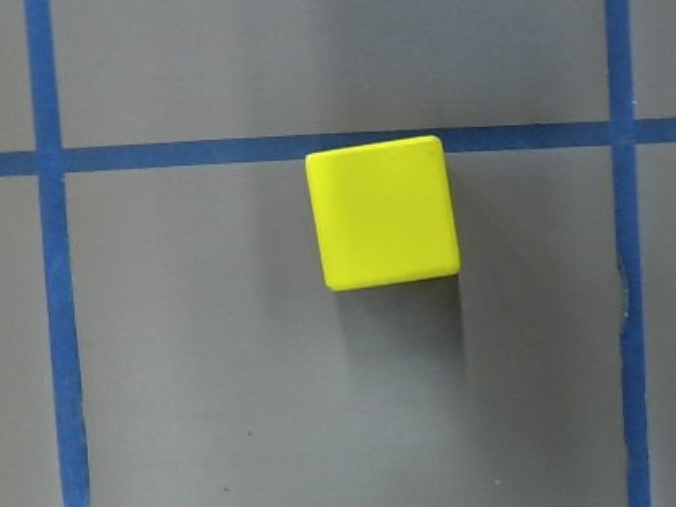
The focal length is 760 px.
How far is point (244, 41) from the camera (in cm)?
32.0
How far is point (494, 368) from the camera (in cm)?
33.0
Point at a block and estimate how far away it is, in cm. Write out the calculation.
Position in the image: (379, 195)
Edge pixels: (372, 145), (394, 281)
Apparent span = √((394 − 372)² + (281 − 145)²) = 138 px
Real span ≈ 4.9 cm
Distance from the camera = focal length × real span ÷ apparent span = 760 × 4.9 ÷ 138 = 27.0 cm
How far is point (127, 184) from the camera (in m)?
0.32
